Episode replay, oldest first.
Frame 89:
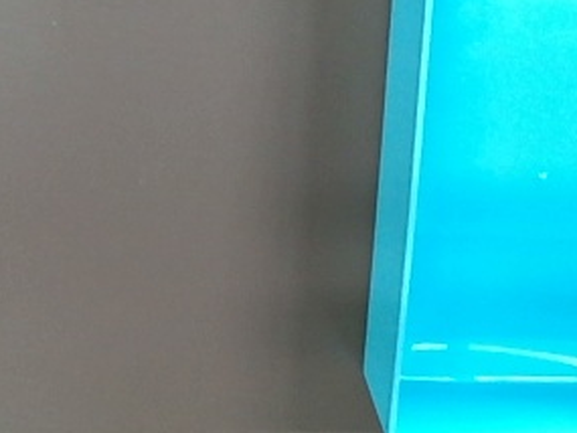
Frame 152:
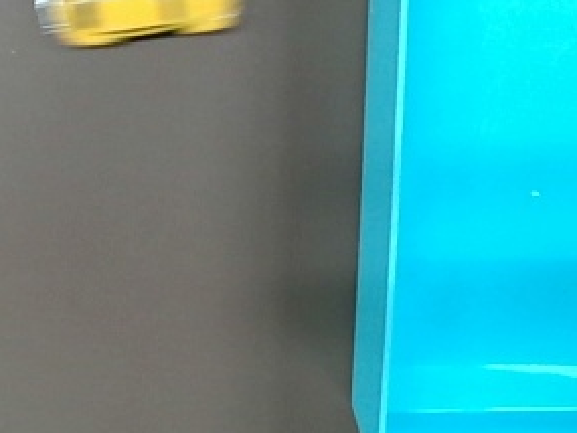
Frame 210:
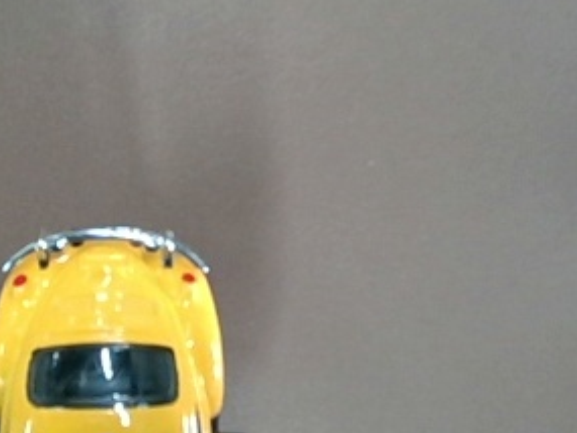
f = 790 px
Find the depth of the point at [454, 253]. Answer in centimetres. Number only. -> 19.1
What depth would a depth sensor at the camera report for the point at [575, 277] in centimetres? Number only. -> 19.9
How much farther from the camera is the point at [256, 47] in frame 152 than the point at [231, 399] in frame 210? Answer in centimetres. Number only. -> 30.4
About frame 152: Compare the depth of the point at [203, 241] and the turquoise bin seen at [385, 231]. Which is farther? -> point at [203, 241]
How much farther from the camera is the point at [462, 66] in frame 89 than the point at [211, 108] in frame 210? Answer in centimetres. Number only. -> 36.5
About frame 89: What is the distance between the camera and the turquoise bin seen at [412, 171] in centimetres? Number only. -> 45.3
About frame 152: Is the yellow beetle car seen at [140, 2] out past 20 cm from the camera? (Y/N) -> Y
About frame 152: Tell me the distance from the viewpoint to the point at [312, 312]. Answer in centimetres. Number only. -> 53.3
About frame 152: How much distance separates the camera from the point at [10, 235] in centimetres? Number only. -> 49.1
